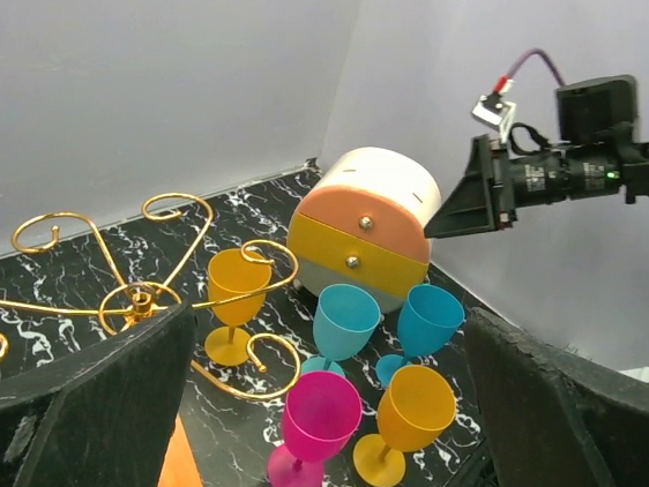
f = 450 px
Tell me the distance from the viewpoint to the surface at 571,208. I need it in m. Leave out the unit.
0.788
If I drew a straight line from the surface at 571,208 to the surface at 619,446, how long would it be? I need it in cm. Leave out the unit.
82.8
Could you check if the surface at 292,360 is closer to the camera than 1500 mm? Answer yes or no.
Yes.
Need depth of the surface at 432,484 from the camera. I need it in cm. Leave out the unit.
60.3
